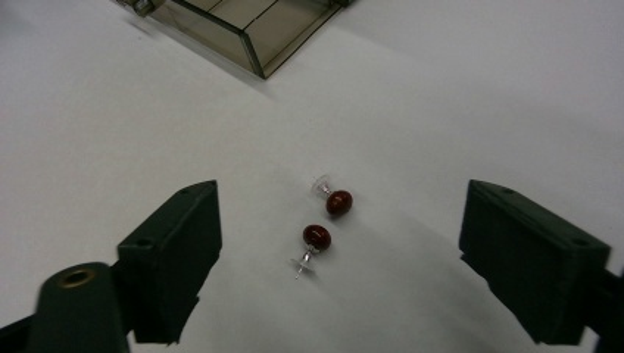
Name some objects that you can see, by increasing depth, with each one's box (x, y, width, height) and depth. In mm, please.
1. clear push pin: [291, 225, 40, 54], 120 mm
2. clear push pin: [312, 175, 41, 41], 124 mm
3. transparent plastic tray: [150, 0, 191, 78], 159 mm

